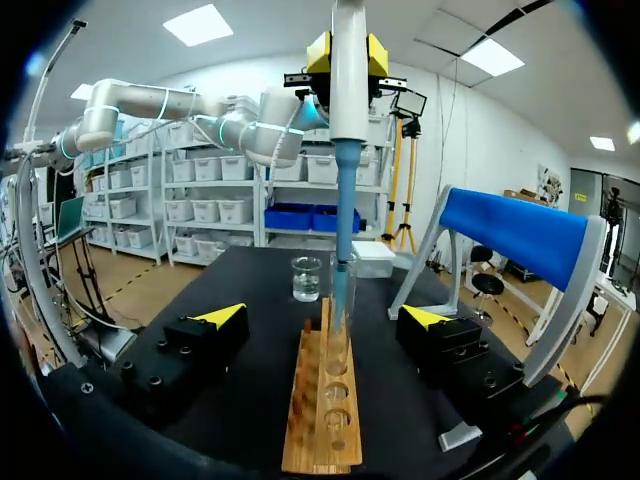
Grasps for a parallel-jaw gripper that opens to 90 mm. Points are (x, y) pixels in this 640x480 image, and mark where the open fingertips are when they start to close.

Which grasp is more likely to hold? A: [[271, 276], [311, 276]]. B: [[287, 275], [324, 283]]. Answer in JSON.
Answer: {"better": "B", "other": "slips"}

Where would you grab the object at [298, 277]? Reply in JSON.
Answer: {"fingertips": [[285, 281], [326, 279]]}

